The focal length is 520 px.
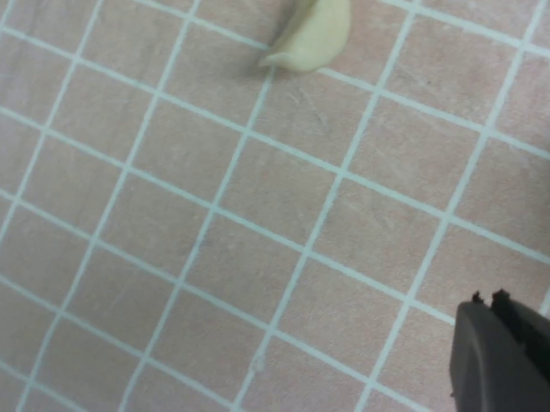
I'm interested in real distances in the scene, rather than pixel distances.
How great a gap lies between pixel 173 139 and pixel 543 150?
165mm

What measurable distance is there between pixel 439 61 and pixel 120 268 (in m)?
0.176

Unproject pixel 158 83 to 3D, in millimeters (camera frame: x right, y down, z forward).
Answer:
(-57, -60, 258)

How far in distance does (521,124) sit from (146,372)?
7.93 inches

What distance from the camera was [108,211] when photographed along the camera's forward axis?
258 millimetres

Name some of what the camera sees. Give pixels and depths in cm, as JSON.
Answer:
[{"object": "cream dumpling", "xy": [312, 37], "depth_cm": 23.4}]

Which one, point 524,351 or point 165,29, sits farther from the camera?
point 165,29

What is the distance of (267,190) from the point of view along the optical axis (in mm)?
240

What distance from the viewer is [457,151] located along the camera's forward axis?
0.223m

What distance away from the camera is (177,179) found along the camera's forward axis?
25.1 cm

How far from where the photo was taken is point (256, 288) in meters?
0.238

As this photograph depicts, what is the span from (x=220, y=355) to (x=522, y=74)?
0.594ft

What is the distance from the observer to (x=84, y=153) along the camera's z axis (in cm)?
26.3

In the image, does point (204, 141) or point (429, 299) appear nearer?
point (429, 299)

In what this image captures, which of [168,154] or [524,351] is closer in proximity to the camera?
[524,351]

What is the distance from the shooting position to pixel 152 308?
248 millimetres

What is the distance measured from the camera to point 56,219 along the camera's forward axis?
264mm

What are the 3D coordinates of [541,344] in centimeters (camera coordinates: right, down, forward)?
(4.6, 2.4, 9.0)
